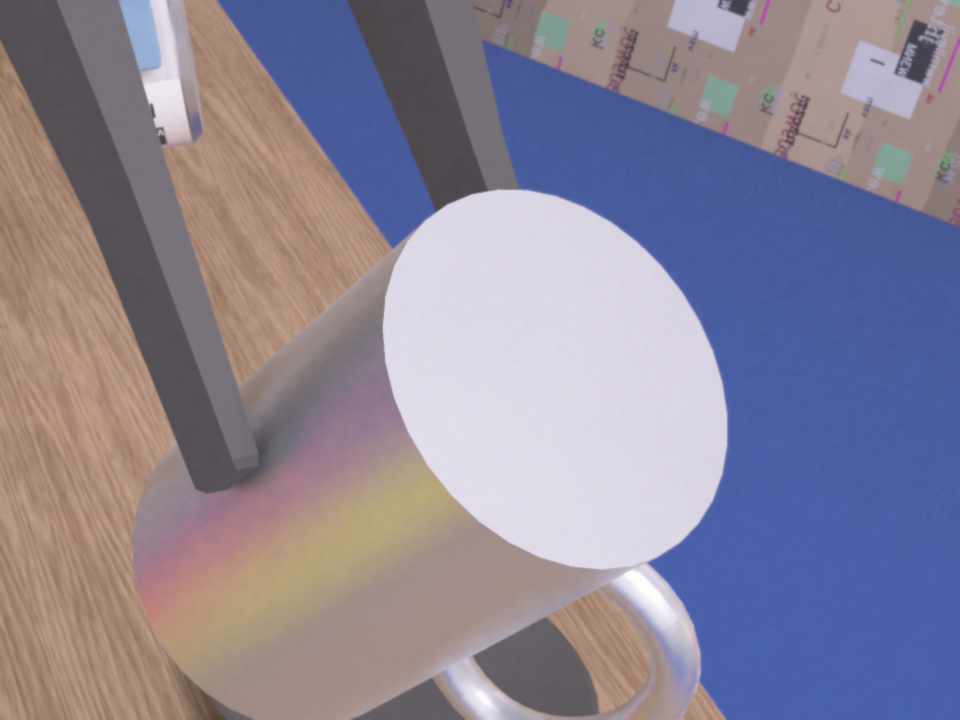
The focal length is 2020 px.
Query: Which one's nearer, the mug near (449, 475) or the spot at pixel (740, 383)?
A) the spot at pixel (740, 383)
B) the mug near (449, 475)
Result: B) the mug near (449, 475)
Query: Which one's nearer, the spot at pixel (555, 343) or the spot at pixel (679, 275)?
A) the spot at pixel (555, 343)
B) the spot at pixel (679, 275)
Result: A) the spot at pixel (555, 343)
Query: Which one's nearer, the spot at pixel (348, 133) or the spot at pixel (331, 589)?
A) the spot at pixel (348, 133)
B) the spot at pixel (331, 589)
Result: B) the spot at pixel (331, 589)
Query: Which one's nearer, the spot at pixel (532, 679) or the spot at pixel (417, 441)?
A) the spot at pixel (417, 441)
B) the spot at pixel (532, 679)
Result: A) the spot at pixel (417, 441)
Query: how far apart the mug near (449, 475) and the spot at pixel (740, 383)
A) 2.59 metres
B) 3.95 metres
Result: A) 2.59 metres
